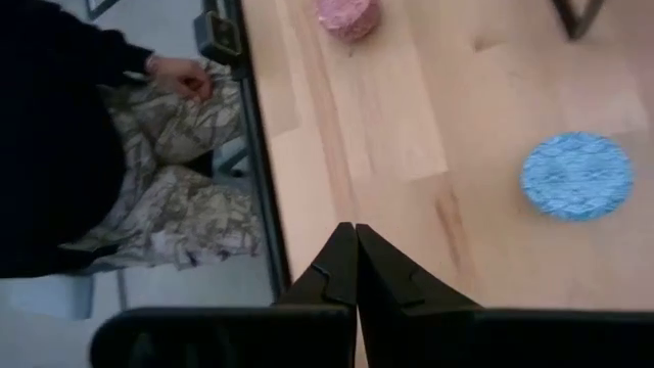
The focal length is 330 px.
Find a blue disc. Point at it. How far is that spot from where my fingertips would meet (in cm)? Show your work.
Where the fingertips would meet: pixel (358, 240), depth ≈ 10.9 cm
Blue disc: pixel (577, 174), depth ≈ 22.1 cm
Ahead = object depth - fingertip depth = 22.1 - 10.9 = 11.2 cm
Right of the fingertips ≈ 15.9 cm
Down from the fingertips ≈ -2.5 cm
Straight-line distance = √(ahead² + right² + down²) = √(11.2² + 15.9² + (-2.5)²) = 19.6 cm
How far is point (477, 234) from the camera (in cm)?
28.2
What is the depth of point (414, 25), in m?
0.313
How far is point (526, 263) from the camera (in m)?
0.265
